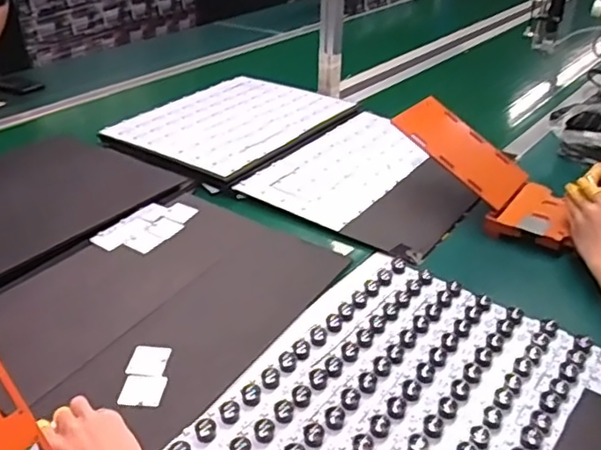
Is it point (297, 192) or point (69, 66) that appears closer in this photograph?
point (297, 192)

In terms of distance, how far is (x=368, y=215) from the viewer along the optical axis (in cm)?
103.3

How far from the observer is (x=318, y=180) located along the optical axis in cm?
113.3

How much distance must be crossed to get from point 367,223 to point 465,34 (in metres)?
0.998

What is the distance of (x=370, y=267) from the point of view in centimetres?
90.5

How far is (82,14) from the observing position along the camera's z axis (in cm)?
246.9

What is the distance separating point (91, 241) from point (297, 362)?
0.396 meters

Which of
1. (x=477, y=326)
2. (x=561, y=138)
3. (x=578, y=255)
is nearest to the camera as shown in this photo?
(x=477, y=326)

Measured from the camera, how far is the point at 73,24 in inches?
96.66

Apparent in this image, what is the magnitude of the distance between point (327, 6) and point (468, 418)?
97.5cm

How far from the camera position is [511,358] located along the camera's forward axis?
738 millimetres

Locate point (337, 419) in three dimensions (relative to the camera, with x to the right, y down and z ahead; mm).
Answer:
(40, 210, 661)

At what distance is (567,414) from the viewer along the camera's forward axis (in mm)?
684

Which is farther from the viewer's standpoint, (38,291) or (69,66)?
(69,66)

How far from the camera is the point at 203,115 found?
1.338 metres

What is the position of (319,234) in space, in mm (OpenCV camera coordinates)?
(31, 15, 999)

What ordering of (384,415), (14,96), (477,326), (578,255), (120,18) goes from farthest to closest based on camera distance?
(120,18), (14,96), (578,255), (477,326), (384,415)

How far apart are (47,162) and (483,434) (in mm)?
881

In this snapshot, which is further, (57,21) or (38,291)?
(57,21)

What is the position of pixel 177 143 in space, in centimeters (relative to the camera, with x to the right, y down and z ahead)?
(-24.0, -15.8, 118.7)

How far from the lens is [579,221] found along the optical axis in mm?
904

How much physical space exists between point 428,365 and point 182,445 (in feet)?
0.968

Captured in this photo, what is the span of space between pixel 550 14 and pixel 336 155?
0.568m
